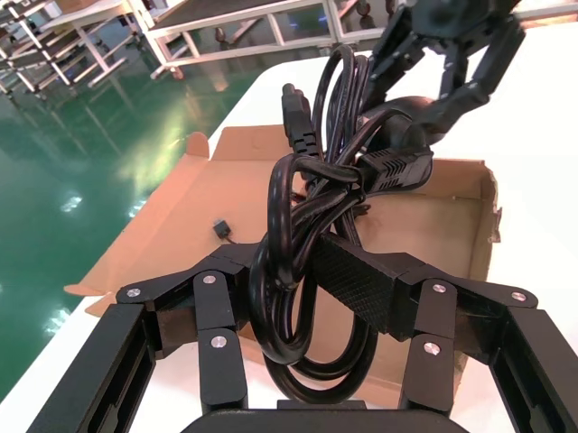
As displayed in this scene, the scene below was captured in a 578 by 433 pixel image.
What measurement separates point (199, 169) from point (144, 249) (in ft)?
0.463

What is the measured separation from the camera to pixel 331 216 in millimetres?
154

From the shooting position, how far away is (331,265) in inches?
5.70

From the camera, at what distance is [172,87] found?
2889mm

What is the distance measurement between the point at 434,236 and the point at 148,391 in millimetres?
328

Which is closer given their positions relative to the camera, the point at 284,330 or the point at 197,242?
the point at 284,330

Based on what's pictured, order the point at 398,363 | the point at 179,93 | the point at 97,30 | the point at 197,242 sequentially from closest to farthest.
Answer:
the point at 398,363, the point at 197,242, the point at 179,93, the point at 97,30

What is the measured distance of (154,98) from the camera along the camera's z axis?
2.852m

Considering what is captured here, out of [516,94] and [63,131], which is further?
[63,131]

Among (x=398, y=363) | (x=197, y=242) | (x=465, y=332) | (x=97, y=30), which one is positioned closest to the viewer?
(x=465, y=332)

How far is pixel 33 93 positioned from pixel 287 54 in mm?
2495

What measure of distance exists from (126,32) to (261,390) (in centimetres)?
442.9

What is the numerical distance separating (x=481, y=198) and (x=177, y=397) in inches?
14.30

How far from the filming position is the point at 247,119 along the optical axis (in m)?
0.699

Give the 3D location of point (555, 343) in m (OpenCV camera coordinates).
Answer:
(0.063, 0.030, 0.095)

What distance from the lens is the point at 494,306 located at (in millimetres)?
112

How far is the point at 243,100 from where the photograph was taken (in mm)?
757

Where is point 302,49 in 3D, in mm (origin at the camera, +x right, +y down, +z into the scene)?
(89, -1093, 2572)

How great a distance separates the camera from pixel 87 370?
0.279 ft

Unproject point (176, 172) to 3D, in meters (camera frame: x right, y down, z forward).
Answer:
(-0.159, -0.062, 0.551)

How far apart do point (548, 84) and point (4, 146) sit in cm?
352.8

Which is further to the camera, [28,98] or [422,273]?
[28,98]

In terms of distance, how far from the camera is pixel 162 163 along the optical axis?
2260 mm
